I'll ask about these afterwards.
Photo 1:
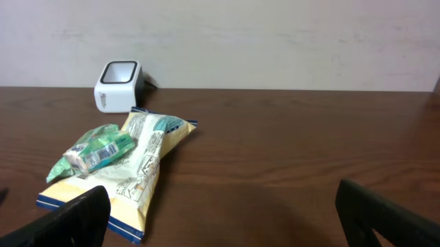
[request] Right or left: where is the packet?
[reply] Left
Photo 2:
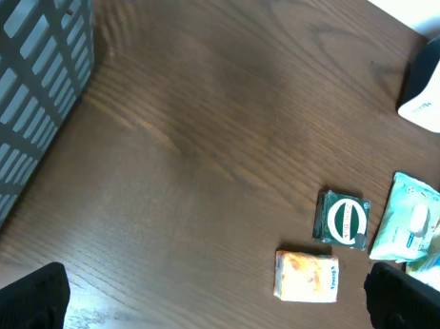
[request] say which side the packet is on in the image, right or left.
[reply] Right
